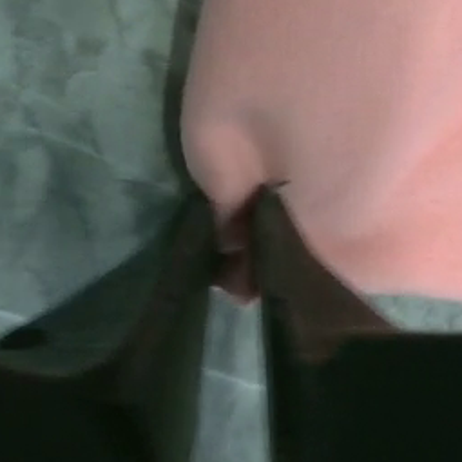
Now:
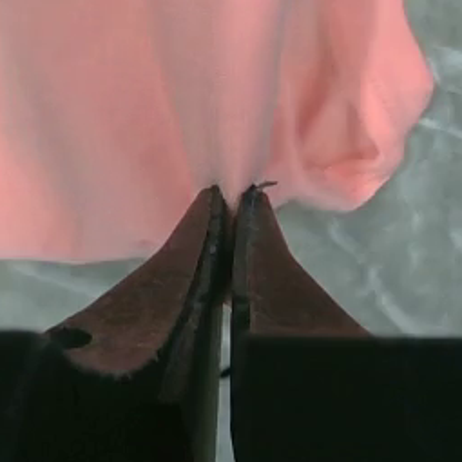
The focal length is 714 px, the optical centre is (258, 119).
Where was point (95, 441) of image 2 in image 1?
on the gripper
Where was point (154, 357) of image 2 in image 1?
on the gripper
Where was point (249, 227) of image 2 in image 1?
on the gripper
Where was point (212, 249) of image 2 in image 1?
on the gripper
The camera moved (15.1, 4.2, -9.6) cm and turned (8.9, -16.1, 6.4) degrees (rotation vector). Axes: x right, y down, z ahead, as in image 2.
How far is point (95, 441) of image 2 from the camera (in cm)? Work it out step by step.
Match in image 1: it moves with the camera, so can't triangulate
Depth ≈ 4.5 cm
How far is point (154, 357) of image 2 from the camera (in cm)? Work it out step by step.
Match in image 1: it moves with the camera, so can't triangulate
Depth ≈ 6.8 cm
